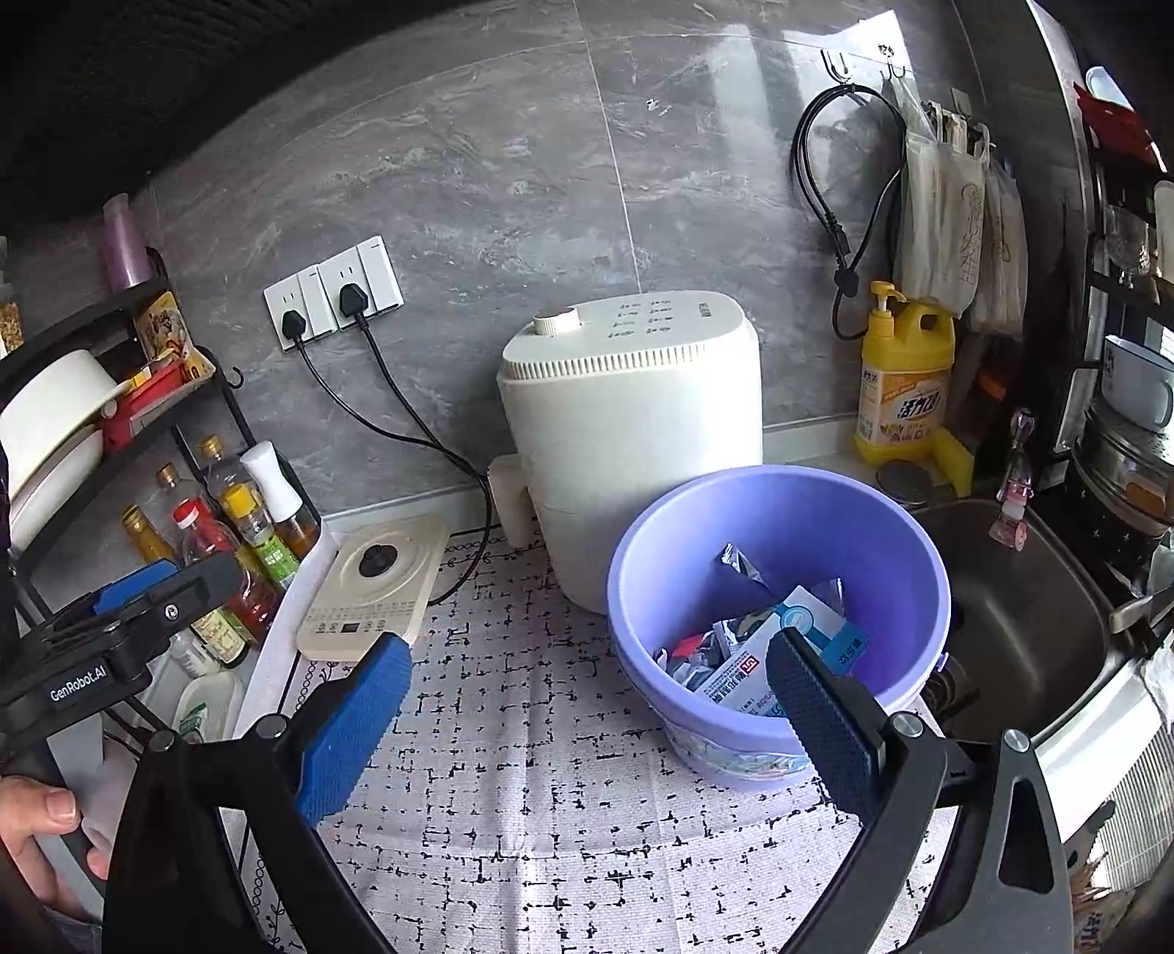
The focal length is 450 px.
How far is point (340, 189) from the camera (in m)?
0.354
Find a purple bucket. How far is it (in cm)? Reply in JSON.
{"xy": [778, 536], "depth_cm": 31.1}
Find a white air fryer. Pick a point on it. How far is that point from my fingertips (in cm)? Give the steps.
Where the fingertips would meet: at (590, 627), depth: about 12.9 cm
White air fryer: at (632, 441), depth: about 29.7 cm
Ahead = object depth - fingertip depth = 29.7 - 12.9 = 16.8 cm
Right of the fingertips: about 2.9 cm
Down from the fingertips: about -7.8 cm
Distance = sqrt(ahead^2 + right^2 + down^2) = sqrt(16.8^2 + 2.9^2 + (-7.8)^2) = 18.7 cm
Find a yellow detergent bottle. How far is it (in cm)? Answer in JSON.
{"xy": [907, 382], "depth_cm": 43.4}
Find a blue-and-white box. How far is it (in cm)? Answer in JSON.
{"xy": [753, 668], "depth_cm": 25.1}
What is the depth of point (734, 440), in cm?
30.2
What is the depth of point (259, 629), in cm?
45.0
